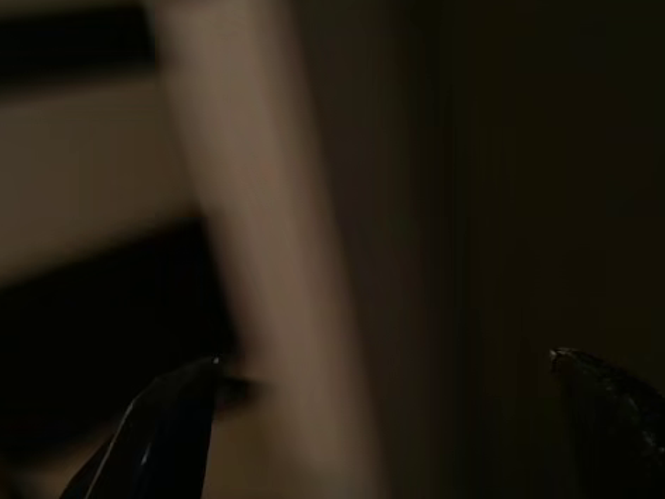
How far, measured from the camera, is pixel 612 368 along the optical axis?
95mm

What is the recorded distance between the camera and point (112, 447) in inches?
3.05

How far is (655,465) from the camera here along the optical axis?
2.97 inches

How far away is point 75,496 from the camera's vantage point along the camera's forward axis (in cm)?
7.0

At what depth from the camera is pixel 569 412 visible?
10.2cm

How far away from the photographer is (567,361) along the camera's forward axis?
104 millimetres
